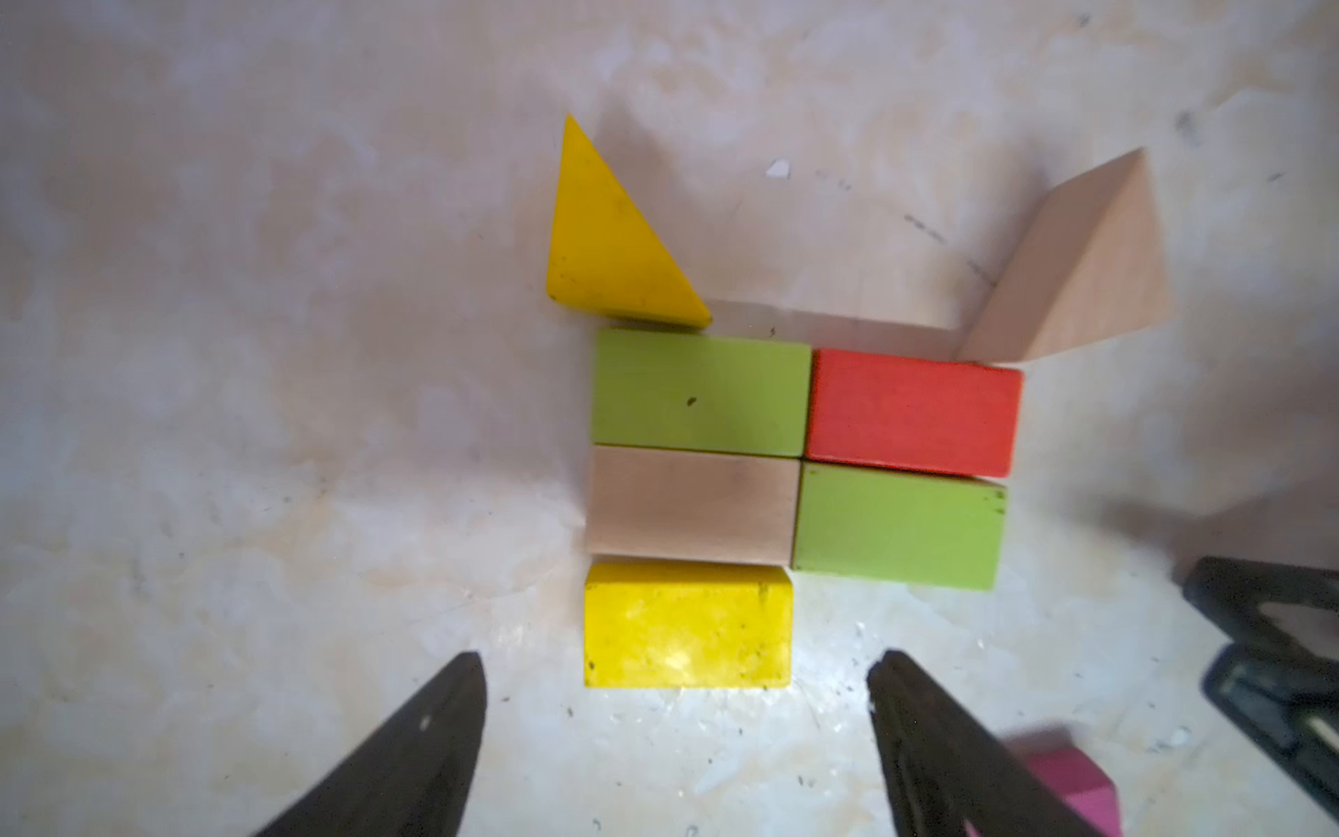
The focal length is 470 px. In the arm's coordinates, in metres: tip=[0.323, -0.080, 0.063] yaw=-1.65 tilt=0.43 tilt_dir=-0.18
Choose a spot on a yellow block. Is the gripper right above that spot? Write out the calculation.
Yellow block: pixel (685, 623)
Going straight down, the gripper lands at: (671, 596)
Error right in the picture ≈ 0.004 m
Error up in the picture ≈ -0.007 m
Picture right, in the arm's axes = (cos(yaw), sin(yaw)) = (cos(-1.65), sin(-1.65)) = (-0.079, -0.997)
Picture up, in the arm's axes = (-sin(yaw), cos(yaw)) = (0.997, -0.079)
Move = error right · picture right + error up · picture up = 0.004 · (-0.079, -0.997) + (-0.007) · (0.997, -0.079) = (-0.007, -0.003) m
Target = tip + move = (0.323, -0.080) + (-0.007, -0.003) = (0.316, -0.083) m
Distance to move = √((-0.007)² + (-0.003)²) = 0.008 m
Lined up (within 0.02 m)? 0.008 < 0.02, so yes
